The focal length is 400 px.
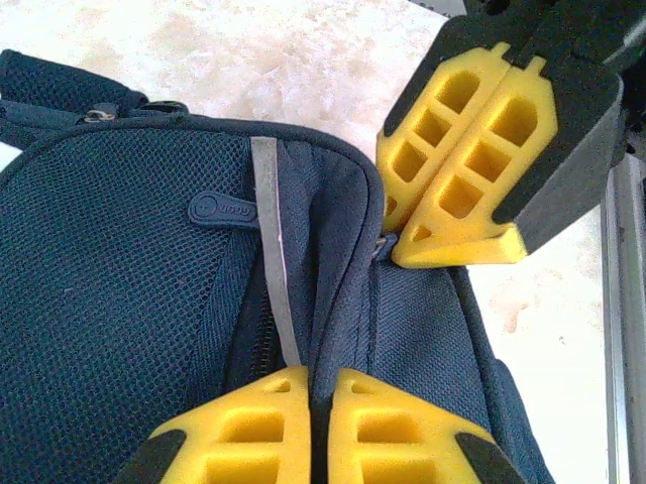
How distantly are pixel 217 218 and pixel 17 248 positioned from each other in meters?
0.07

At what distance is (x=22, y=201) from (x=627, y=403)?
0.35 m

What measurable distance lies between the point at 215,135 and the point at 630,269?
1.129 feet

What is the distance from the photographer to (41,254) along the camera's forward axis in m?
0.13

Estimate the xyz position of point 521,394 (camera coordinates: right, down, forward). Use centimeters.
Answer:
(12.7, 9.3, 24.4)

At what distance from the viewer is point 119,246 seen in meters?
0.12

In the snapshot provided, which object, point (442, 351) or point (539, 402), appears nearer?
point (442, 351)

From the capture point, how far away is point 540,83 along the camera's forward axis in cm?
9.5

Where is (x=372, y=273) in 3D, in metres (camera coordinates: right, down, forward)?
(0.017, 0.008, 0.119)

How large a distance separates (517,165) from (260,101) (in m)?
0.28

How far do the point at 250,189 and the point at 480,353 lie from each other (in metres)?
0.09

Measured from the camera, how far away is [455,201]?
11.4 centimetres

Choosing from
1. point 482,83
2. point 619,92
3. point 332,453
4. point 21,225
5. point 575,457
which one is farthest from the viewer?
point 575,457

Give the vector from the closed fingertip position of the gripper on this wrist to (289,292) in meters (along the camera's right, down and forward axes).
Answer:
(-0.008, -0.021, 0.014)

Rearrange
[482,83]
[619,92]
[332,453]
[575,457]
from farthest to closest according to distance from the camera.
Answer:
[575,457] → [482,83] → [619,92] → [332,453]

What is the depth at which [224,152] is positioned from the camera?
138 mm

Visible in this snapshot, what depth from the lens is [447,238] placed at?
0.362 feet

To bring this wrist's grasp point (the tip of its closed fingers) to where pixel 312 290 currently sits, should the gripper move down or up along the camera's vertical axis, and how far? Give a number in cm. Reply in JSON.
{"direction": "up", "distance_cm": 2.1}

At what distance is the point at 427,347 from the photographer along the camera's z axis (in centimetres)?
11.2

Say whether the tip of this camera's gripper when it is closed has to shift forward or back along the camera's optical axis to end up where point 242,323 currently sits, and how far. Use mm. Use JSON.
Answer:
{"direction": "forward", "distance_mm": 21}

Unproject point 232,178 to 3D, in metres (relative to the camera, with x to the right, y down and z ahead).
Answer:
(-0.028, -0.022, 0.134)

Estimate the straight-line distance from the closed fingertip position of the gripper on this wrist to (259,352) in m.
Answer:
0.02

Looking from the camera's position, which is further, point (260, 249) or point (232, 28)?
point (232, 28)

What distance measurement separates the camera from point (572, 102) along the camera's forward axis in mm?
89

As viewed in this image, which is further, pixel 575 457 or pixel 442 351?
pixel 575 457

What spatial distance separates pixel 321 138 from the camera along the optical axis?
13.1 cm

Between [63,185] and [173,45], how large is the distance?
0.870 feet
